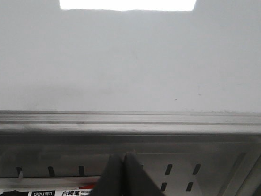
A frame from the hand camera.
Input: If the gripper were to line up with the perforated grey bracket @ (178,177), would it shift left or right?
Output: Right.
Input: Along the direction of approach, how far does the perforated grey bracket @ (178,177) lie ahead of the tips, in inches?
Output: 6.9 in.
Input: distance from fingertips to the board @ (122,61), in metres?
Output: 0.120 m.
